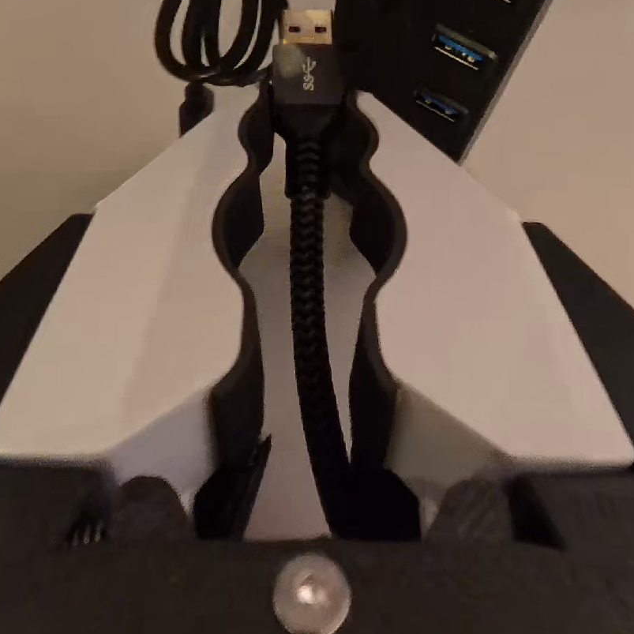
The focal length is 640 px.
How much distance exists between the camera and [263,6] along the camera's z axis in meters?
0.146

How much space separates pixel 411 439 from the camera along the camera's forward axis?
76 mm

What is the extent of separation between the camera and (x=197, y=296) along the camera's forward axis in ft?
0.272

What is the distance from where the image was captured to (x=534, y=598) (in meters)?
0.057

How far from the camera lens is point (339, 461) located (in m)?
0.112

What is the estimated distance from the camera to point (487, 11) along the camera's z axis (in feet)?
0.383

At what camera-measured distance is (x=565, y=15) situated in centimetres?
27.5

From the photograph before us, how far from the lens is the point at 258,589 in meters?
0.057
